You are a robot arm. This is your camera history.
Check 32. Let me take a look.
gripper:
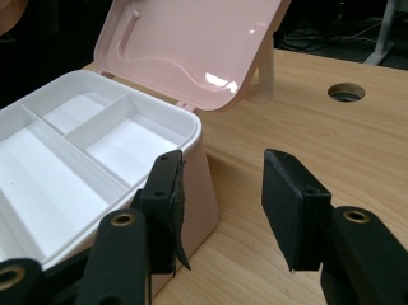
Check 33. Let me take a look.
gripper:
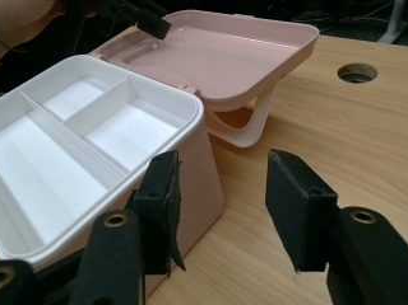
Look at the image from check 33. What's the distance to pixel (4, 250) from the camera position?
14.5 cm.
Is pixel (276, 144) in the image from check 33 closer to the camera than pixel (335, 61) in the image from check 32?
Yes.
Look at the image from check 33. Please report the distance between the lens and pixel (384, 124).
31.6 cm.
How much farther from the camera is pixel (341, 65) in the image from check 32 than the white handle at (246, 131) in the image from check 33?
17.9 cm.
